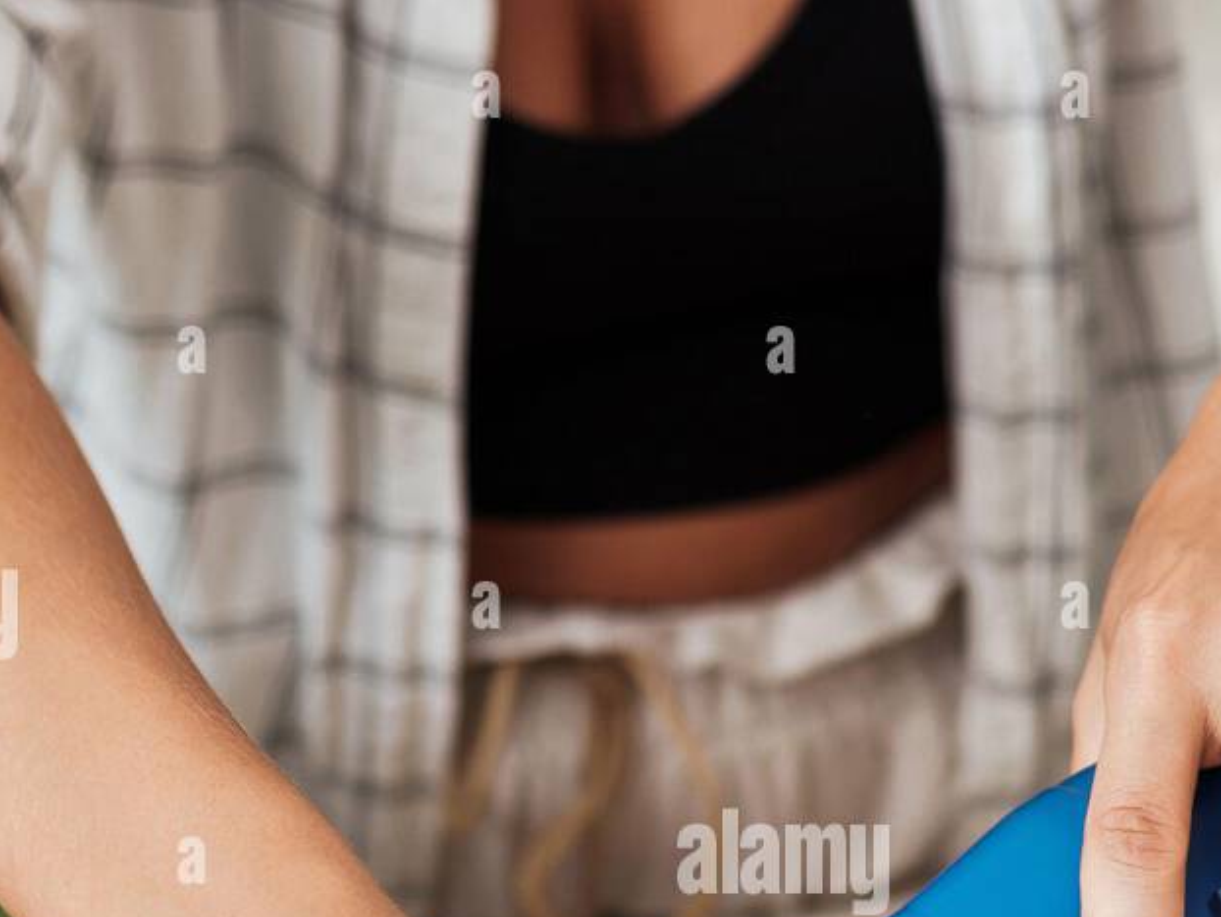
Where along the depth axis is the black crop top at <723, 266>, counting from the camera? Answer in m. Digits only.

1.117

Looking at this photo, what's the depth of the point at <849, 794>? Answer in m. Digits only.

1.205

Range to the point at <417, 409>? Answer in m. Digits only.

1.104

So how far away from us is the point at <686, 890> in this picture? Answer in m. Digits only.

1.184

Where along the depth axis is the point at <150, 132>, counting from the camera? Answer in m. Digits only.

1.062

